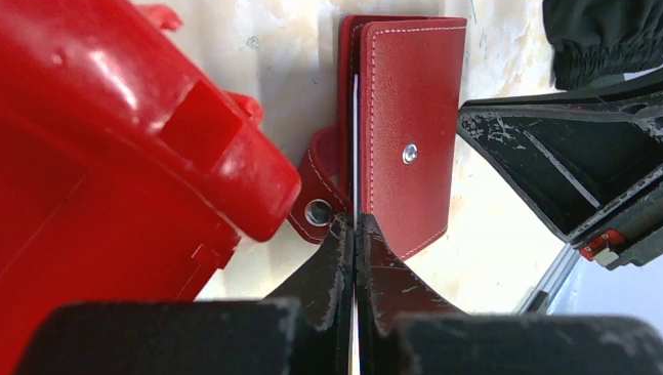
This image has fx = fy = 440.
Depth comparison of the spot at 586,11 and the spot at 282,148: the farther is the spot at 586,11.
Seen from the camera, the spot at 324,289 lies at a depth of 8 centimeters.
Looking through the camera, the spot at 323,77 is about 16 centimeters away.
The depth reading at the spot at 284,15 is 14 centimeters.
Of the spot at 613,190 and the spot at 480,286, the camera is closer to the spot at 613,190.
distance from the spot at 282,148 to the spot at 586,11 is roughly 29 centimeters
